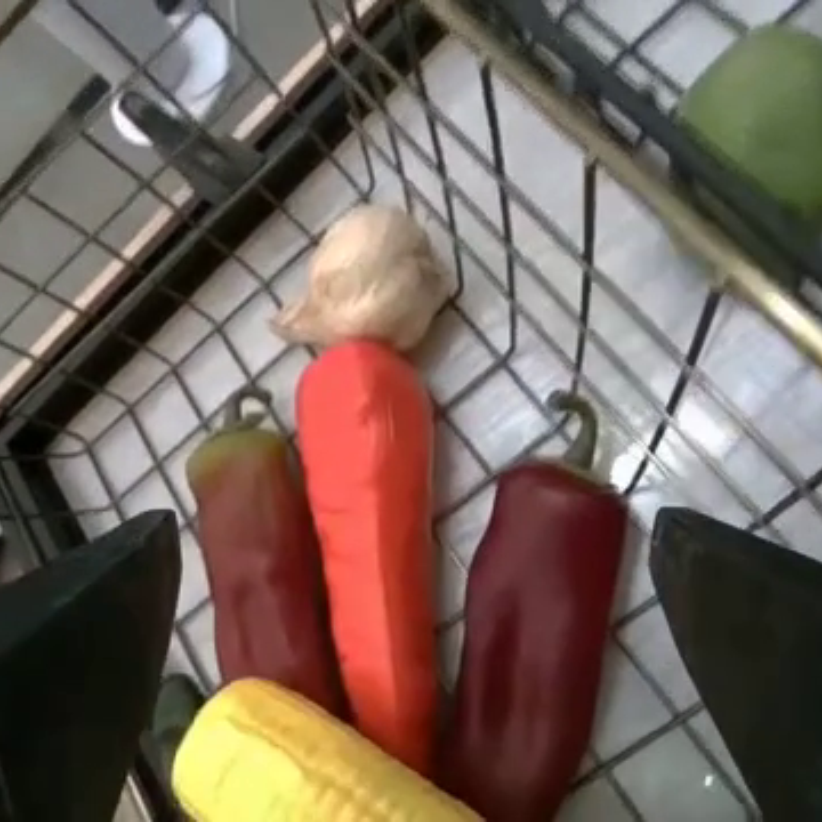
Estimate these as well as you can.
What lateral offset do the fingertips have to make up to be aligned with the corn cob at (297, 754) (cm)? Tell me briefly.

Just about 2.3 cm to the left.

How far ahead, along the approach direction, is the carrot at (368, 537) from the gripper fingers (cm)? Tell me briefly.

9.1 cm ahead.

What lateral correction lines the TCP up with the carrot at (368, 537) (cm)? Tell me briefly.

Approximately 0.4 cm to the left.

how far is the corn cob at (297, 754) in front of gripper along the direction its pointing
Answer in cm. Tell me briefly.

4.6 cm more.

